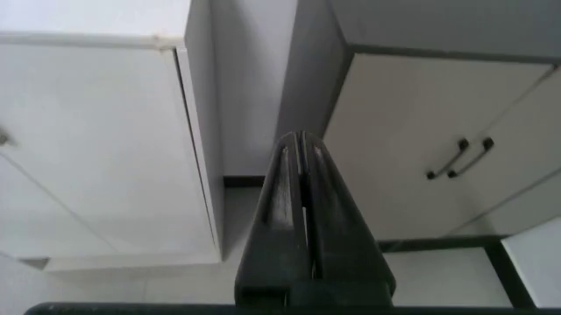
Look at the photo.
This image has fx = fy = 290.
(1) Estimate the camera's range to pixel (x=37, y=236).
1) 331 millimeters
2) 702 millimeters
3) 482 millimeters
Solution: 2
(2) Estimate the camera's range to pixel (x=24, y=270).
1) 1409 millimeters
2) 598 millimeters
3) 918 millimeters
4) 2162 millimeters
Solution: 3
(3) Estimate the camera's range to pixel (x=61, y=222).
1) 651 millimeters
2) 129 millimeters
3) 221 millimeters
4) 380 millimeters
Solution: 1
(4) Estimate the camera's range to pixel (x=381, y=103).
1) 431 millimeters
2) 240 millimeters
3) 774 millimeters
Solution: 1
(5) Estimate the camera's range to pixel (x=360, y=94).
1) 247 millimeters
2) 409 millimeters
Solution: 2
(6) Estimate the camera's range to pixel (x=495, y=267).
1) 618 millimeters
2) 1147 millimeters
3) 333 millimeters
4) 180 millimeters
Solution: 2
